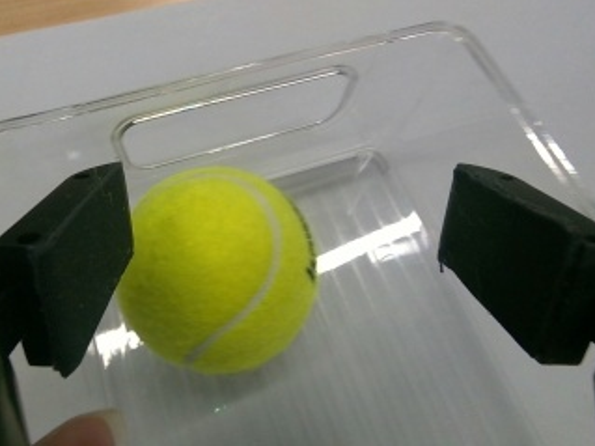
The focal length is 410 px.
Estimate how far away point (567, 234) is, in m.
0.069
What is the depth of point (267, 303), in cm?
11.1
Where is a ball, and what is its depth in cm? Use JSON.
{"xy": [215, 269], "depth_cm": 10.9}
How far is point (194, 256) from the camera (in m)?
0.110
